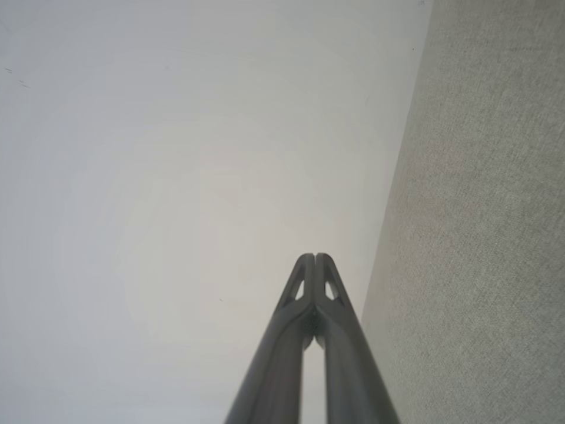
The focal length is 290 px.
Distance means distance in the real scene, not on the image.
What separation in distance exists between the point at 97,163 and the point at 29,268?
28.9 cm

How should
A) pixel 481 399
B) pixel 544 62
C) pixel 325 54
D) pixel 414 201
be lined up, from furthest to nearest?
pixel 325 54, pixel 414 201, pixel 481 399, pixel 544 62

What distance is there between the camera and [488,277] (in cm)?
17.4

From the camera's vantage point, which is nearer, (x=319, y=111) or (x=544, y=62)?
(x=544, y=62)

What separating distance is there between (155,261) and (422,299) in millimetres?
542

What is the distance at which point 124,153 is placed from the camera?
0.550 metres

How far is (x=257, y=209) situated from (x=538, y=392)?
49.3cm

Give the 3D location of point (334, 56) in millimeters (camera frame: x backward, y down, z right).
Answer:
(-488, -265, 89)

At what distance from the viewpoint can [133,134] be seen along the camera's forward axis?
1.765ft

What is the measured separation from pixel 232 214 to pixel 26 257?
16.96 inches

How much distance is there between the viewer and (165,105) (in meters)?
0.521

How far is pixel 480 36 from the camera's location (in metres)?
0.189

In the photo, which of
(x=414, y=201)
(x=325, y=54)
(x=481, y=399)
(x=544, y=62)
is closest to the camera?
(x=544, y=62)

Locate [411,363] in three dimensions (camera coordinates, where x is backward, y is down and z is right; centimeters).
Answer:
(-28.8, 15.8, 13.4)

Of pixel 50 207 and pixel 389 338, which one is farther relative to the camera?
pixel 50 207

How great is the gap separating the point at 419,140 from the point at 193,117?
39.3 centimetres

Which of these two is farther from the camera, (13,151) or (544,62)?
(13,151)

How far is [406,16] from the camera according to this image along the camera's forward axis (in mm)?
448

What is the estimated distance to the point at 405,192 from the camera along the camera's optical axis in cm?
32.5

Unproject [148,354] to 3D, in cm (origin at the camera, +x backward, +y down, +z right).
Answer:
(-74.0, 35.0, -32.7)

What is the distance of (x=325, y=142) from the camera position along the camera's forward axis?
539 mm

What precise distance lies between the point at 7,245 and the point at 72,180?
0.211 meters

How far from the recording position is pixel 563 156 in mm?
123
